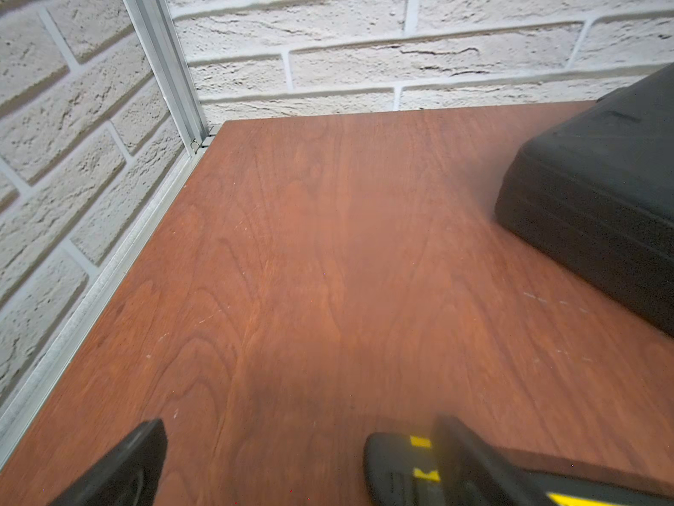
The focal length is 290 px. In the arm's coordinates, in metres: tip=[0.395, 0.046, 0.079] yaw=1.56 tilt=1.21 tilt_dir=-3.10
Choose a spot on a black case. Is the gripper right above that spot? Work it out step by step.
Black case: pixel (608, 195)
Where the gripper would land: (321, 468)
Gap right in the picture ≈ 0.171 m
Gap up in the picture ≈ 0.107 m
Picture right, in the arm's axes = (cos(yaw), sin(yaw)) = (cos(1.56), sin(1.56)) = (0.011, 1.000)
Picture up, in the arm's axes = (-sin(yaw), cos(yaw)) = (-1.000, 0.011)
Move = gap right * picture right + gap up * picture up = 0.171 * (0.011, 1.000) + 0.107 * (-1.000, 0.011) = (-0.105, 0.172) m
New position = tip + move = (0.395, 0.046) + (-0.105, 0.172) = (0.290, 0.218) m
Length of the move = sqrt((-0.105)^2 + 0.172^2) = 0.202 m
Lined up (within 0.02 m)? 0.202 >= 0.02, so no
